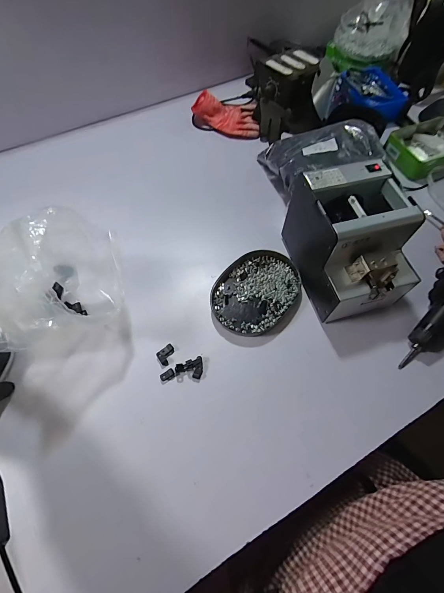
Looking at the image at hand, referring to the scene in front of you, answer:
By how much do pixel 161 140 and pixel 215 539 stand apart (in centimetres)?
79.4

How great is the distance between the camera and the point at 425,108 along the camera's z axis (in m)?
0.653

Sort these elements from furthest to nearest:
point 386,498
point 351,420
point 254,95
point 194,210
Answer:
point 194,210
point 254,95
point 351,420
point 386,498

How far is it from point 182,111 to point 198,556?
2.682 ft

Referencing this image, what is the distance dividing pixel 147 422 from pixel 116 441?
44 mm

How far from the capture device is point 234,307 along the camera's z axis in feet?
1.547

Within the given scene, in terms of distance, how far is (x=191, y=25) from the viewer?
62.0 centimetres

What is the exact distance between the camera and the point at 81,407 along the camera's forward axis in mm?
402

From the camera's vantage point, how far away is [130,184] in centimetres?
80.9

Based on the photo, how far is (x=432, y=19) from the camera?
62.9 centimetres

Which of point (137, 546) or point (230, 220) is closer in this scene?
point (137, 546)

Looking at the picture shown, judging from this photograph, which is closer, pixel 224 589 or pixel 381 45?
pixel 224 589

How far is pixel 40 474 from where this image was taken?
36.5 centimetres

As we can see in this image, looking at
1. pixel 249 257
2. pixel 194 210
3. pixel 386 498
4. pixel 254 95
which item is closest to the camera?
pixel 386 498

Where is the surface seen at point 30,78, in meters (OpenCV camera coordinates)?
(-0.406, -0.462, 0.629)

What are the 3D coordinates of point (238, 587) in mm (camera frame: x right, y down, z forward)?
(24, 420, 428)

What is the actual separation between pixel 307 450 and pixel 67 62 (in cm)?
88.0

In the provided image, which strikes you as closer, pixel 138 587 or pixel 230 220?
pixel 138 587

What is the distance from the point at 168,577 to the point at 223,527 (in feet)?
0.246

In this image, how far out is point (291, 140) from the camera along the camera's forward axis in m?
0.573

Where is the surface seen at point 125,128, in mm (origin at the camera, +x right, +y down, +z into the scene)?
(-243, -422, 746)

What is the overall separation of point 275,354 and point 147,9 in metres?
0.728

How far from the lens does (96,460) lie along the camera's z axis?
0.374m
